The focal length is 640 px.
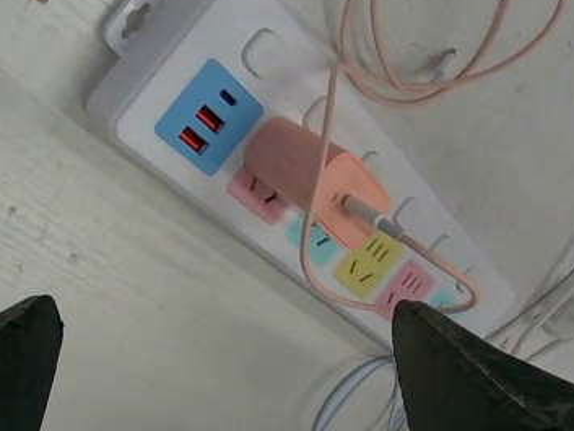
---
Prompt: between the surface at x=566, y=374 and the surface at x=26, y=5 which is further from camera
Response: surface at x=566, y=374

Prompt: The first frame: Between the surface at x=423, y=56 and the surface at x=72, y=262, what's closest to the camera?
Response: surface at x=72, y=262

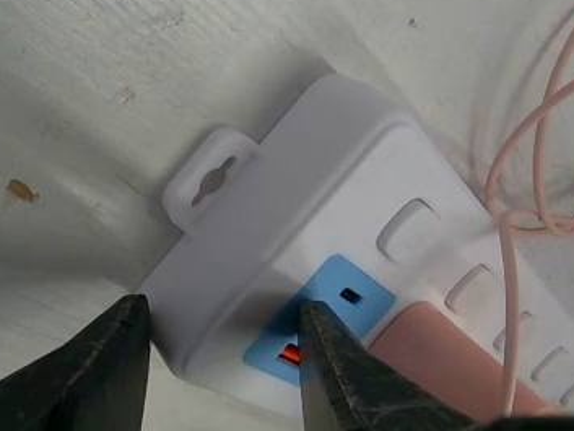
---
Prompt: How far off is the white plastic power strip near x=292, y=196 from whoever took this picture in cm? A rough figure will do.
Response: 14

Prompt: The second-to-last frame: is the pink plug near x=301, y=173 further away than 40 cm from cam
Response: no

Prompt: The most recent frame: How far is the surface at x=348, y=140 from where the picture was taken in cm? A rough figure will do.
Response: 14

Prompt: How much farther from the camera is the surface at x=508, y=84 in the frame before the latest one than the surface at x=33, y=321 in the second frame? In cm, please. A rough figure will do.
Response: 23

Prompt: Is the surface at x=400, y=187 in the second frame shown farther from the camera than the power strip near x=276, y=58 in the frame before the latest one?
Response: no

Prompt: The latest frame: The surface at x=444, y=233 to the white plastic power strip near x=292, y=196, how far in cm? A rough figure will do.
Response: 5

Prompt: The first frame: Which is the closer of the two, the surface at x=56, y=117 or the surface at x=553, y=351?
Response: surface at x=56, y=117

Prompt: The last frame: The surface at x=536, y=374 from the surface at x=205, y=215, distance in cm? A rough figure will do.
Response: 13

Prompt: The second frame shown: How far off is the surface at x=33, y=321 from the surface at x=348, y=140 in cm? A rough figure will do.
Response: 8

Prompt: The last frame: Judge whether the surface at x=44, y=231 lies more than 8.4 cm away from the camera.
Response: yes

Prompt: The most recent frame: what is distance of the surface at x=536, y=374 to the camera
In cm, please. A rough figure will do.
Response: 21

